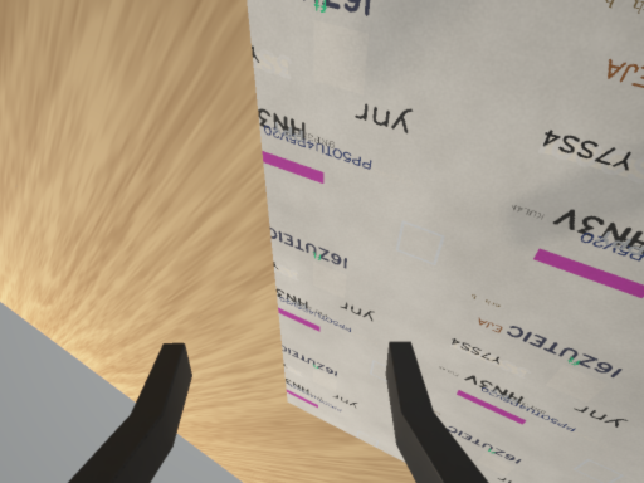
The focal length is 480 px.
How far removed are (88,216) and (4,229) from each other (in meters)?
0.14

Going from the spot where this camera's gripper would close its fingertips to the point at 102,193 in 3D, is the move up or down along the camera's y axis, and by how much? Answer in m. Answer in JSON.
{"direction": "up", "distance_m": 0.061}

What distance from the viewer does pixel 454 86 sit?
0.12 metres

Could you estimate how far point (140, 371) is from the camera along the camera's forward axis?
0.47 meters

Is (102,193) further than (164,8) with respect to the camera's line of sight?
Yes

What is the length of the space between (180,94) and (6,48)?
88 mm

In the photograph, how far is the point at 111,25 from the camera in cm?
15.6

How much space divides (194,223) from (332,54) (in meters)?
0.12

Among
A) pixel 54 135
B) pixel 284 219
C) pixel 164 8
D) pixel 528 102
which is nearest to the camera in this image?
pixel 528 102

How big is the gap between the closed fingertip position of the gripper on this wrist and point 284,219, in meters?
0.06

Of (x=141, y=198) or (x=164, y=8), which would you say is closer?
(x=164, y=8)

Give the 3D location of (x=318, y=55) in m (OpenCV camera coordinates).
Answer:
(-0.001, -0.049, 0.127)

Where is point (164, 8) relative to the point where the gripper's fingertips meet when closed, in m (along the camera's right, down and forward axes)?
(-0.036, -0.105, -0.009)

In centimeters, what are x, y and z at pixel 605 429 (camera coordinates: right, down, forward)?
(10.8, 7.2, 18.3)

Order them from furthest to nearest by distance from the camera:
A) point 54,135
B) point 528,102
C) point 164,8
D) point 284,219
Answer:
point 54,135 → point 284,219 → point 164,8 → point 528,102

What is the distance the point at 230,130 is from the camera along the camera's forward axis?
0.16 meters

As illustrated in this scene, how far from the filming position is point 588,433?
190 millimetres

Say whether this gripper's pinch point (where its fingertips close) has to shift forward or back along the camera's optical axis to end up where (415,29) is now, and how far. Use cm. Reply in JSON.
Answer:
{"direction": "back", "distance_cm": 3.9}

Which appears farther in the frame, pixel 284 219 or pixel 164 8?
pixel 284 219

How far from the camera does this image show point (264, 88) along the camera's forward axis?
0.472ft

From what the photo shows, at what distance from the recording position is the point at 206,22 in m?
0.14

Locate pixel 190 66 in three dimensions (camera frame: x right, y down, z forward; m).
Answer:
(-0.042, -0.056, 0.152)

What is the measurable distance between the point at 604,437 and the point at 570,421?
0.042 ft

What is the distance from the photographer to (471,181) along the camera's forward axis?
0.13m

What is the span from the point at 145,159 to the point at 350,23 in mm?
119

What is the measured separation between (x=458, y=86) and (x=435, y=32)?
1.4 centimetres

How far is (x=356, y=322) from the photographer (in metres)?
0.21
